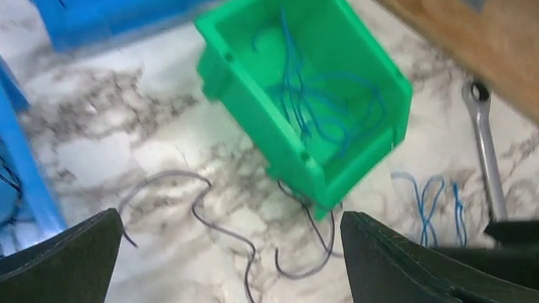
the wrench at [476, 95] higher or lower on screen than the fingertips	higher
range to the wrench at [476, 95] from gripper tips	16 in
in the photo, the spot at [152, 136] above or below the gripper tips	above
